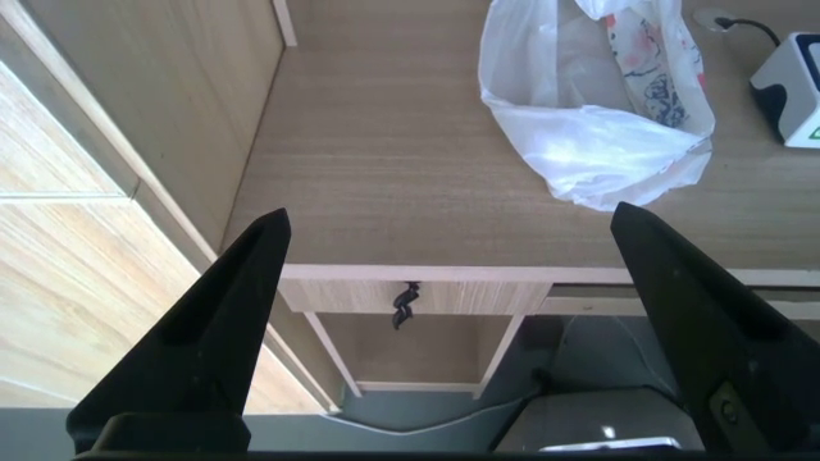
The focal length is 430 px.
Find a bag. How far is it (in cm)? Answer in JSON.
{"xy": [596, 95], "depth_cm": 50.5}
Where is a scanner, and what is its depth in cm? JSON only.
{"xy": [792, 88], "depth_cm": 45.0}
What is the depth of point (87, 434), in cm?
6.7
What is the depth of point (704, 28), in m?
0.589
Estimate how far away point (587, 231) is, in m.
0.404
